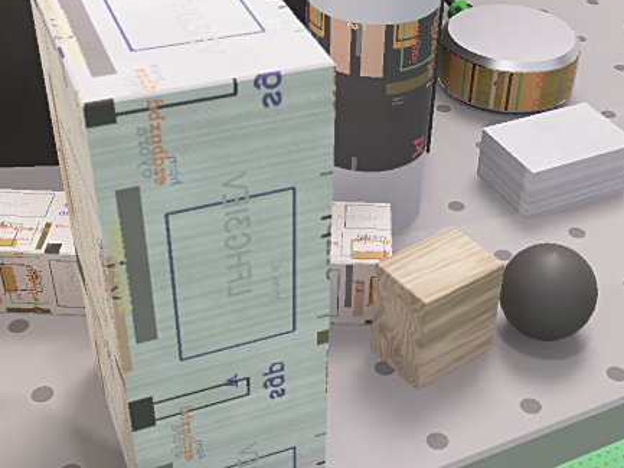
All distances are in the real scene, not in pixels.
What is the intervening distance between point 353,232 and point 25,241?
140 millimetres

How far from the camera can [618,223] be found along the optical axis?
507 mm

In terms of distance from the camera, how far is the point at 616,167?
20.38 inches

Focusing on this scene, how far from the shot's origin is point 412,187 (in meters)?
0.489

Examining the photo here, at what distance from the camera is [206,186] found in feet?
0.923

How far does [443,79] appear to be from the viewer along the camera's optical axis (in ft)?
1.994

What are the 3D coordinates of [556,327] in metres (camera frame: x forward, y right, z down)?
(0.415, 0.103, 0.039)

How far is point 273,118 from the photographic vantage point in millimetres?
276

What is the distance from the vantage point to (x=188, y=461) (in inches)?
13.60

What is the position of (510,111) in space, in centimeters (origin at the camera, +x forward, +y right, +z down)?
(58.7, 11.7, -7.2)

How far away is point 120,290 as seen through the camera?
0.956 feet

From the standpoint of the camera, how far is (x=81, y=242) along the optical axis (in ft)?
1.149

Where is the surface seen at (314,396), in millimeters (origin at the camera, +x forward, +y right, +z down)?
(350, 1, 57)
